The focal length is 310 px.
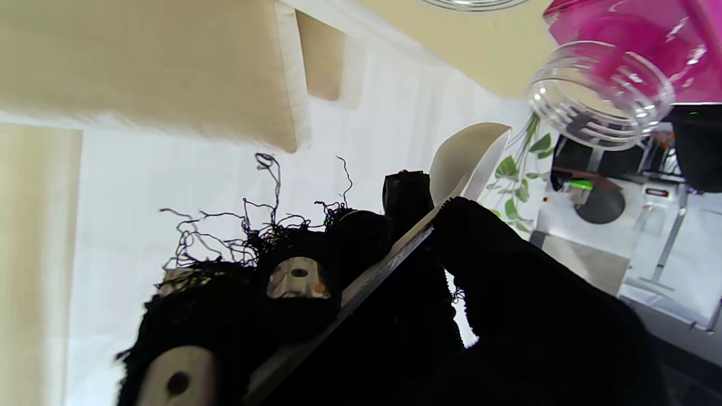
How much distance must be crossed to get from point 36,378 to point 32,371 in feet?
0.035

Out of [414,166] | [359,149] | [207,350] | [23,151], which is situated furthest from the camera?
[414,166]

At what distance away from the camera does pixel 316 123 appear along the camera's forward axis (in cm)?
51.0

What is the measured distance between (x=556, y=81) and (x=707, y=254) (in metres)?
3.310

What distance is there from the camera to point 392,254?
0.084m

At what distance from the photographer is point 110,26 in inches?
13.00

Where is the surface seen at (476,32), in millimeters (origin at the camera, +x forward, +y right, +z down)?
(526, 207, -291)

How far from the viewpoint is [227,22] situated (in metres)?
0.402

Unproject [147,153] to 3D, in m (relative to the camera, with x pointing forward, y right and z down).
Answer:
(0.371, -0.251, -0.060)

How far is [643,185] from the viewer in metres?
1.860

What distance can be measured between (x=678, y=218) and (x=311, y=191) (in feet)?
8.631

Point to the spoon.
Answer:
(468, 152)

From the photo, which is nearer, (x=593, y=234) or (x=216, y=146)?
(x=216, y=146)

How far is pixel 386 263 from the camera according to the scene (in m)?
0.081

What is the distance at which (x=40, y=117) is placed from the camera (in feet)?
1.005

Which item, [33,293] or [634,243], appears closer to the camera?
[33,293]

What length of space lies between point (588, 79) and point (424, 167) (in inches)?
23.66

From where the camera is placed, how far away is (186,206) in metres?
0.409
